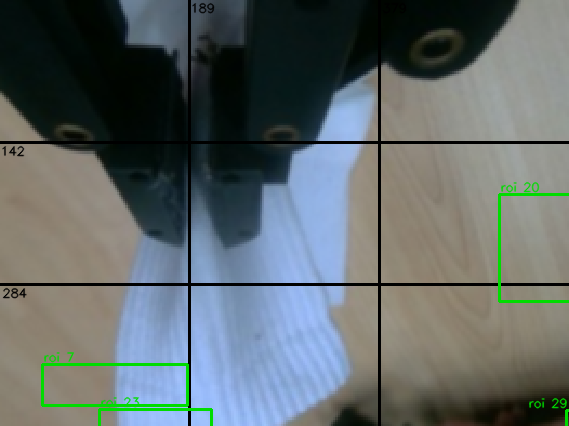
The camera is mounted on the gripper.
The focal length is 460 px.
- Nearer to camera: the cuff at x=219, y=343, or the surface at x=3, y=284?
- The cuff at x=219, y=343.
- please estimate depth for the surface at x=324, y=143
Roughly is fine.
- Roughly 244 mm.
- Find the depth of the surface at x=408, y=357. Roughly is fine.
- Roughly 314 mm.
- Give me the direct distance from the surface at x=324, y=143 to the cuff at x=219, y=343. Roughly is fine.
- Roughly 149 mm.
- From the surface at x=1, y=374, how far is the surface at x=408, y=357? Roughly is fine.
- Roughly 308 mm.
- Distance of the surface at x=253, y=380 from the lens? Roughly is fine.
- Roughly 125 mm.
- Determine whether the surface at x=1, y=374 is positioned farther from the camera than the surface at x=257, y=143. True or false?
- True.
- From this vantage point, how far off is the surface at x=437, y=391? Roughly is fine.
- Roughly 327 mm.
